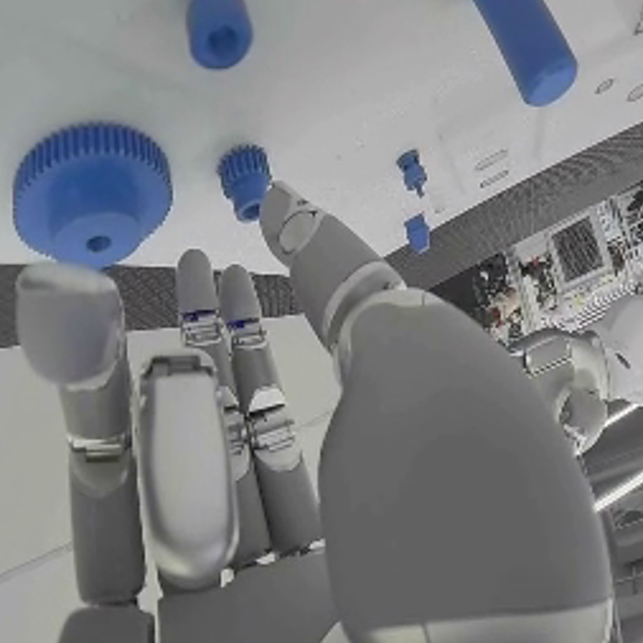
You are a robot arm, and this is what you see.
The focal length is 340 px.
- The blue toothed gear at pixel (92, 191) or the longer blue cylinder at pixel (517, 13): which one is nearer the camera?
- the longer blue cylinder
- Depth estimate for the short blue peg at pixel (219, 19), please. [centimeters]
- 5.9 cm
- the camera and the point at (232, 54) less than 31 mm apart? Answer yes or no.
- no
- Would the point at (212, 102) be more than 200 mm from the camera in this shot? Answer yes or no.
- no
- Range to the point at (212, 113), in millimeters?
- 113 mm
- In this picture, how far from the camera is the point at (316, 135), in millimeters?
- 148 mm
